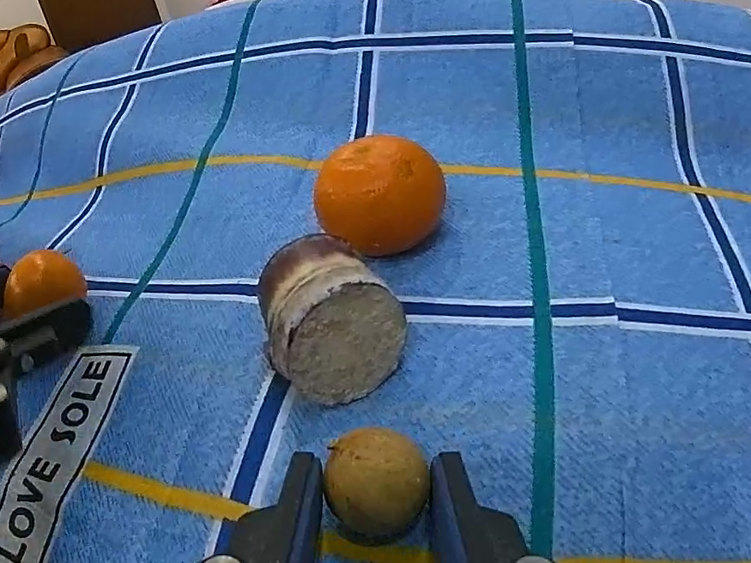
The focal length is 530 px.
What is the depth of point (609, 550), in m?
0.108
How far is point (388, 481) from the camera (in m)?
0.109
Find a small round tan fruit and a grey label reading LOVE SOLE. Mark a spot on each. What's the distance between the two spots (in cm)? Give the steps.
Small round tan fruit: pixel (376, 491), depth ~ 10.9 cm
Grey label reading LOVE SOLE: pixel (55, 458), depth ~ 15.1 cm
Offset in the image plane ~ 10.8 cm
Depth offset = 15.1 - 10.9 = 4.2 cm
Total distance = sqrt(offset in the image plane**2 + depth offset**2) = sqrt(10.8**2 + 4.2**2) = 11.6 cm
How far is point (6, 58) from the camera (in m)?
2.555
